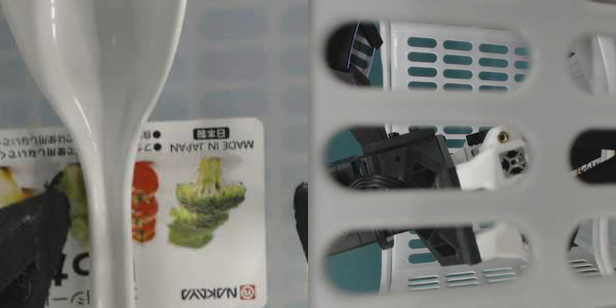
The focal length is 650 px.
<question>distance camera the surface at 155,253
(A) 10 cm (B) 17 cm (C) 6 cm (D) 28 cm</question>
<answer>B</answer>
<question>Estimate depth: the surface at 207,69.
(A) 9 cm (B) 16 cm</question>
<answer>B</answer>
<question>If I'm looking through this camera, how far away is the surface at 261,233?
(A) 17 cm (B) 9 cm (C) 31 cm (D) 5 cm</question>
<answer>A</answer>
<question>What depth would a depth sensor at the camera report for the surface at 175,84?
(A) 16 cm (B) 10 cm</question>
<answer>A</answer>
